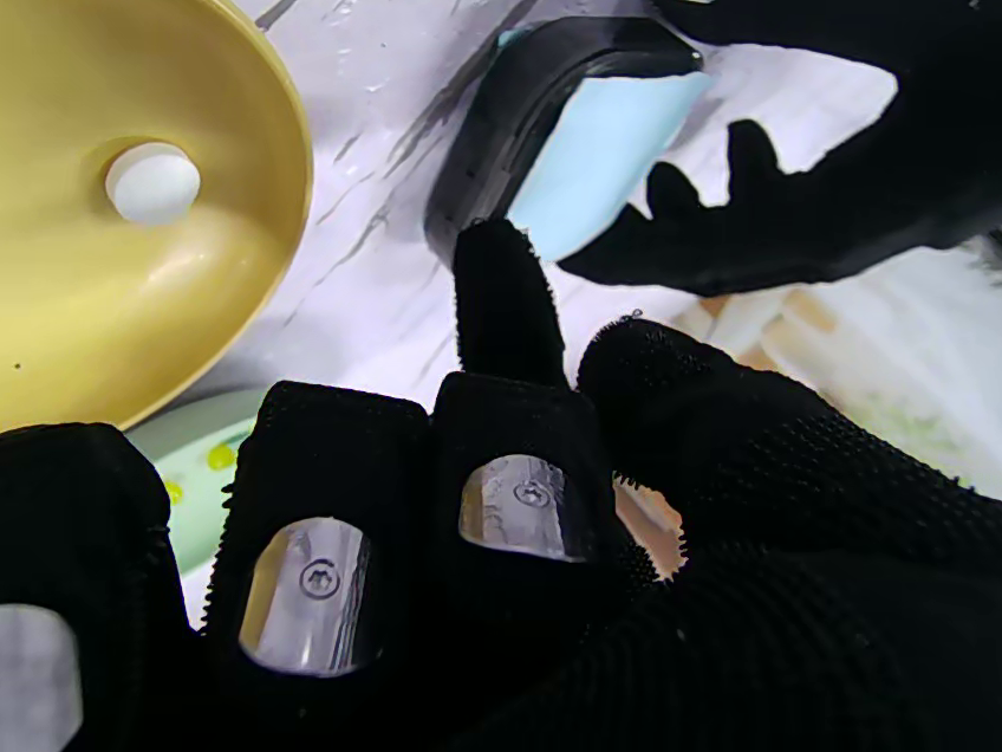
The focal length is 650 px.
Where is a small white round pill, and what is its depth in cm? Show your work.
Pixel: (150, 176)
Opposite edges: (152, 142), (152, 224)
Span in the image = 224 - 142 = 82 px
True span: about 1.4 cm
Depth = focal length * true span / span in the image = 650 * 1.4 / 82 = 11.1 cm
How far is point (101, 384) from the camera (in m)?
0.121
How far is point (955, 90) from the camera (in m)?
0.149
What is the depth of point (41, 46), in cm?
8.1
